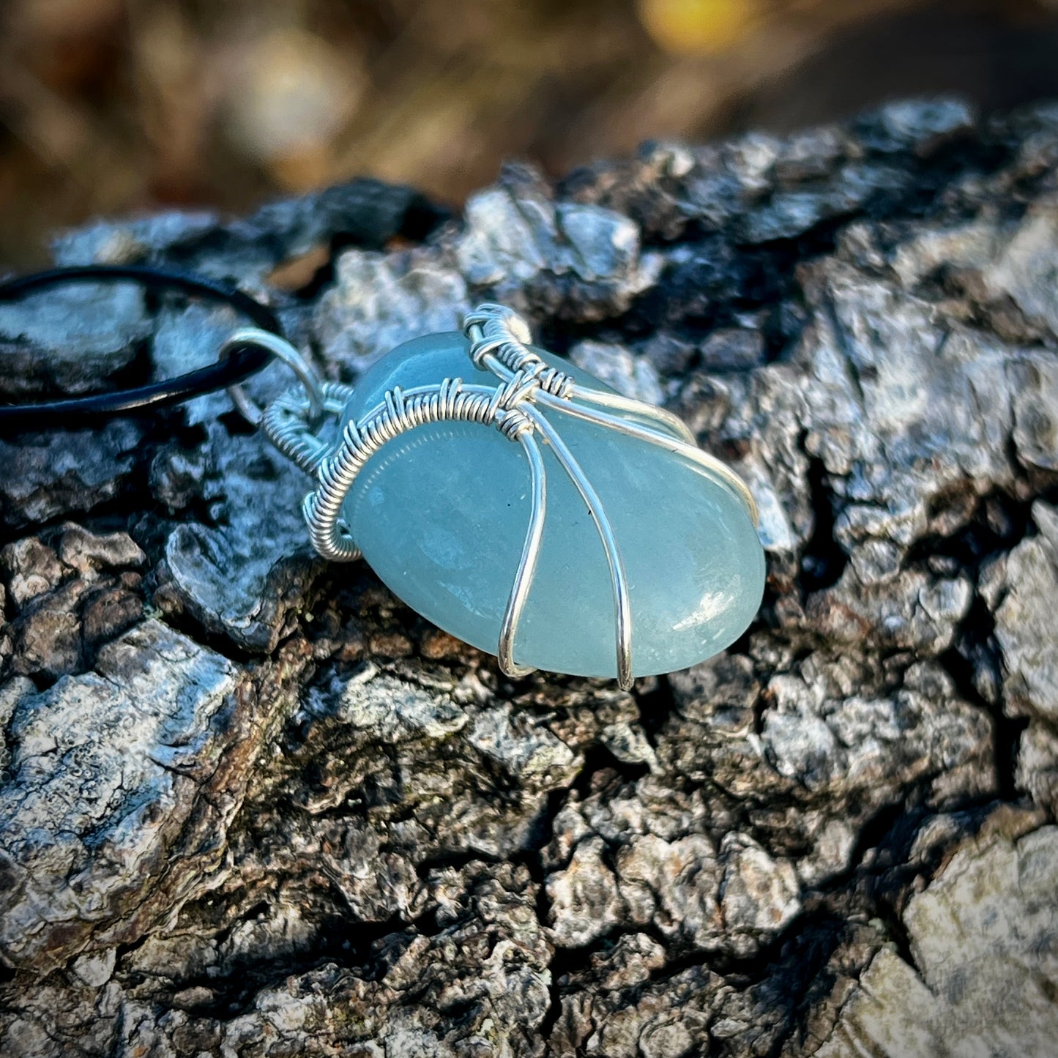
Q1. How far is the point at 310,617 away from the pendant @ 529,504? No need to be exact. Write numbers in words.
A1. two centimetres

Q2. Q: distance between the silver wire wrap @ 511,422 and the point at 411,693? No need to be exact. Write numbers in words.
A2. two centimetres

Q3. Tell me how far into the scene the silver wire wrap sits, measured from the camera. No need to be exact. Write numbers in words.
A3. eleven centimetres

Q4. From the point at 378,394, how far is the point at 855,430? No need to be exact. Write numbers in words.
A4. four centimetres

